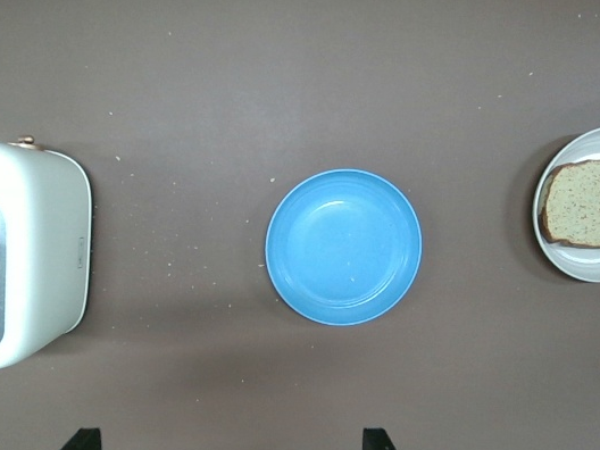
Toward which side of the image, left or right, must the toaster move to be horizontally centred?
Answer:
right
Is the gripper opening of 79 millimetres wide enough to fit around the blue plate near (344, 236)?
Answer:
no
Is the toaster on the right-hand or left-hand side of the blue plate near (344, 236) in this picture?
Answer:
left
